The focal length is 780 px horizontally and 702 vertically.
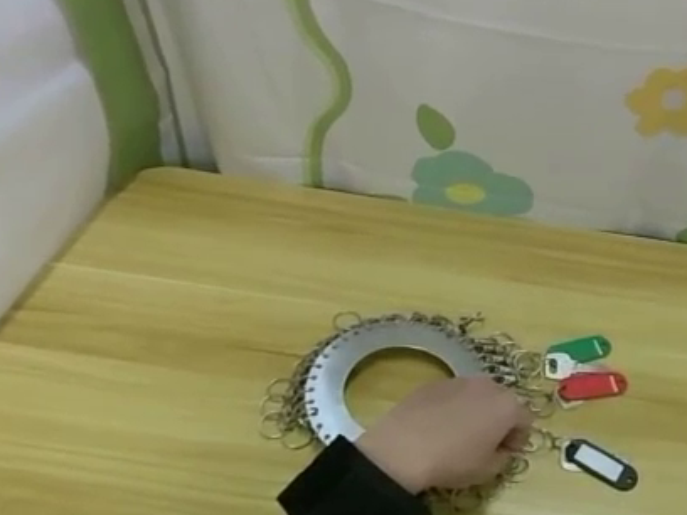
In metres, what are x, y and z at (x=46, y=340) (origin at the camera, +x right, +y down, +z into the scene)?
(-0.216, 0.069, 0.679)

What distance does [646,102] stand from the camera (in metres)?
0.593

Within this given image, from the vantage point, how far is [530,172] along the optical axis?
0.692m

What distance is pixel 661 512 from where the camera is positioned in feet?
1.720

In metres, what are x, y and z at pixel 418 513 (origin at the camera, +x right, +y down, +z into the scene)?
(0.042, 0.155, 0.440)

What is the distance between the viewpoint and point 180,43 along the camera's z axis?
72.8cm

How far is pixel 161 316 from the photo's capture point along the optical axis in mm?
689

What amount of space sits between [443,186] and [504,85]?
0.148 meters

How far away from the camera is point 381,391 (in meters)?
0.599

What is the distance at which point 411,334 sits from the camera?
2.076 ft

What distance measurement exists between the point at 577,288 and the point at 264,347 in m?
0.267

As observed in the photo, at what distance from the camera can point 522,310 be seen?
2.156ft

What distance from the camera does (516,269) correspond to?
69.5 centimetres

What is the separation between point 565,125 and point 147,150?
1.327 feet

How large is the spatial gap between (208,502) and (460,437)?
19.9 centimetres

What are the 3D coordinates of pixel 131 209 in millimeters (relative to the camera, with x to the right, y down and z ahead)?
(-186, -50, 793)
